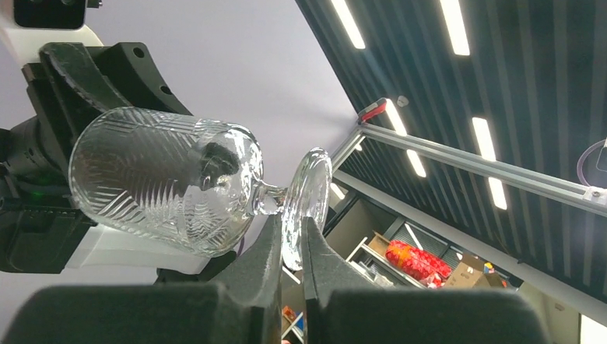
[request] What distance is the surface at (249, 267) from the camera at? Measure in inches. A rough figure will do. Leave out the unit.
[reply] 3
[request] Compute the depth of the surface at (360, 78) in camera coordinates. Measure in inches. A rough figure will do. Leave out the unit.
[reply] 139
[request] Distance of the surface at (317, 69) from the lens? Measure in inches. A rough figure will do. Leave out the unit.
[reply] 37
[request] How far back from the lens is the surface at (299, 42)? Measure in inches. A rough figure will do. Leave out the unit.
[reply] 35
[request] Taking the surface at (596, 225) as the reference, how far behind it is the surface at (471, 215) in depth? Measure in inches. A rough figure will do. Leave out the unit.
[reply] 60
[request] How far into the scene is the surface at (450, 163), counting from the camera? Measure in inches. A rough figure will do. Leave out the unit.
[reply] 35
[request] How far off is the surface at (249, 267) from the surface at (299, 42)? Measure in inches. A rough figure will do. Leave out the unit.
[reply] 34
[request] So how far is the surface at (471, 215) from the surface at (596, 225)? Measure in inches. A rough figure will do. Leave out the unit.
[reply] 61
